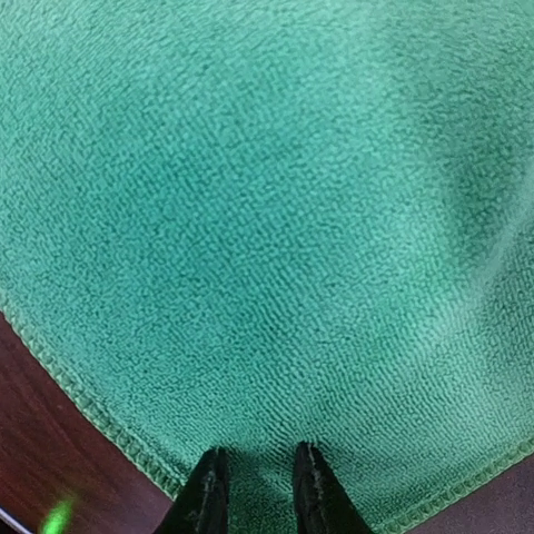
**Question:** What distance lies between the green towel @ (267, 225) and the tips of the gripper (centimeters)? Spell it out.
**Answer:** Seven centimetres.

